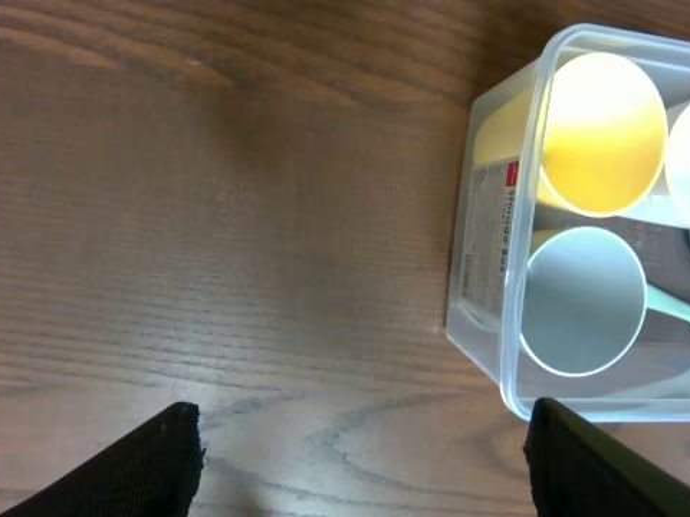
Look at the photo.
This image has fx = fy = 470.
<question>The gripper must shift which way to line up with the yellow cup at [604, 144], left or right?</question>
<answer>right</answer>
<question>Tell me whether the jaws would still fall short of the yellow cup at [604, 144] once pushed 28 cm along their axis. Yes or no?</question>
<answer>no</answer>
